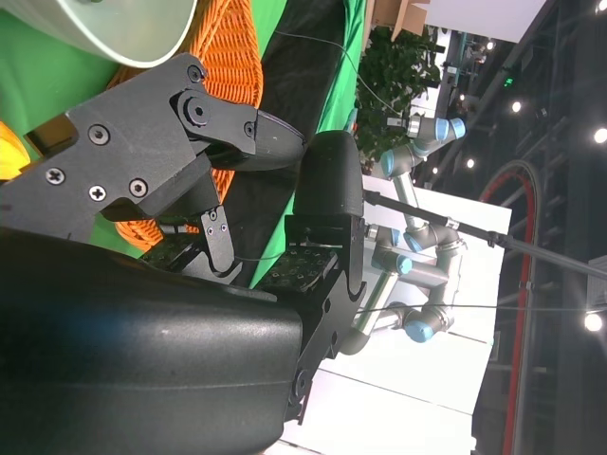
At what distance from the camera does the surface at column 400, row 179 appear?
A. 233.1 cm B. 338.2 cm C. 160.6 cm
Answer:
C
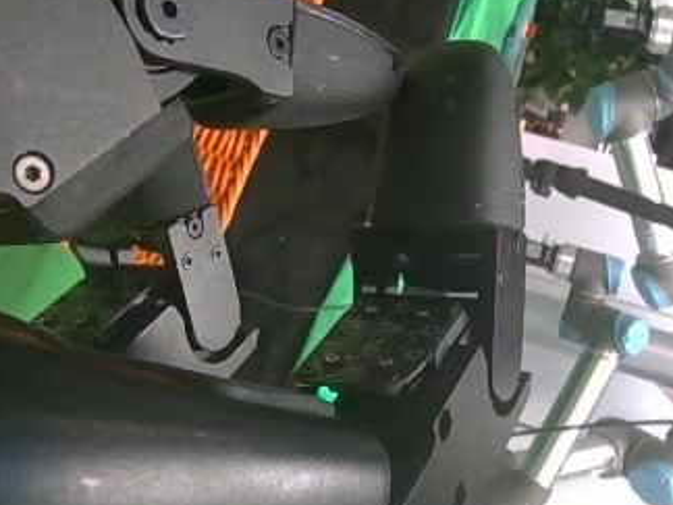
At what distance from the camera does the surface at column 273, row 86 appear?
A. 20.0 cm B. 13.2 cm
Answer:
B
